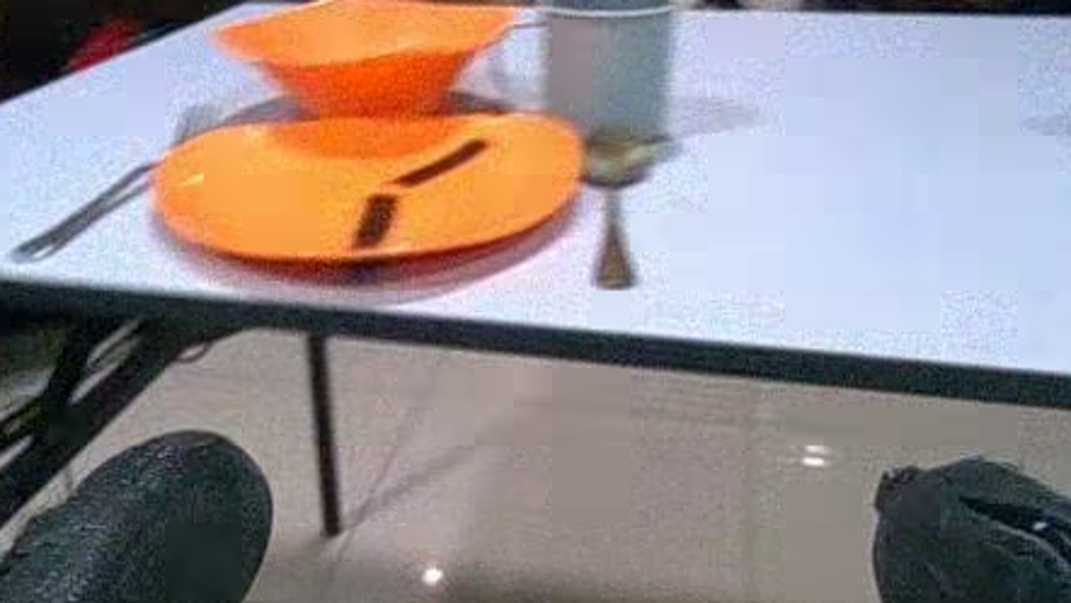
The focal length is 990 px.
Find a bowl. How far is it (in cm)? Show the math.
Position in the image: (403, 56)
Endpoints: (233, 54), (473, 54)
Size in the image = 473 - 233 = 240 px
Real size ≈ 15.6 cm
Depth = focal length · real size / size in the image = 990 · 15.6 / 240 = 64.3 cm
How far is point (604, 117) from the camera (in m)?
0.60
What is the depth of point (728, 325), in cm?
42.5
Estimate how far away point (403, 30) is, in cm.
70.9
